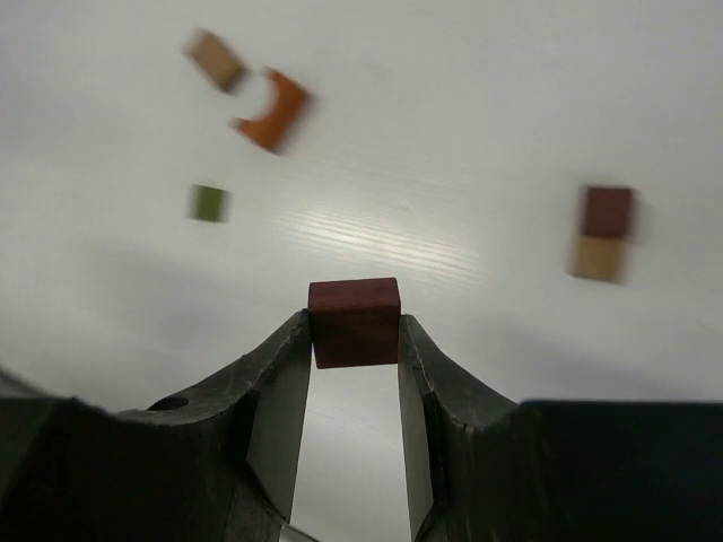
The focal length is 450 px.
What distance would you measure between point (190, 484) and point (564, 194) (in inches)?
12.37

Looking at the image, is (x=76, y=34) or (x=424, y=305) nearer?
(x=424, y=305)

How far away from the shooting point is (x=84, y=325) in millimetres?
474

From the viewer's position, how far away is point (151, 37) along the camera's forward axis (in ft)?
1.542

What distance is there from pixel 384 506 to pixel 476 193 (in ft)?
0.827

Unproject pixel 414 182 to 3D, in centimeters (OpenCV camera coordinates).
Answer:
(3.4, -6.8, 35.5)

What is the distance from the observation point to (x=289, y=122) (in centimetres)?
37.5

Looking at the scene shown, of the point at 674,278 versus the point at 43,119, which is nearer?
the point at 674,278

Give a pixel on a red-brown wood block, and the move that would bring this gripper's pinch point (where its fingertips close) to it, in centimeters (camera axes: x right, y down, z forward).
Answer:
(354, 322), offset (0.0, -0.2, -0.8)

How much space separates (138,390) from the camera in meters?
0.440

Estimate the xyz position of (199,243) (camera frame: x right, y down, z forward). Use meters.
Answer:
(-0.166, -0.023, 0.427)

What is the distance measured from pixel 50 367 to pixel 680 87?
641mm

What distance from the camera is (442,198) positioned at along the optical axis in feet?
1.135

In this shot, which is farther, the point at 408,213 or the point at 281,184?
the point at 281,184

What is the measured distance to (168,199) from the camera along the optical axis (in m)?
0.444

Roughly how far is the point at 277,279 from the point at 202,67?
8.71 inches

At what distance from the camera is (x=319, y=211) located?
38.4 centimetres

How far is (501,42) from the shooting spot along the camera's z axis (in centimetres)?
33.9
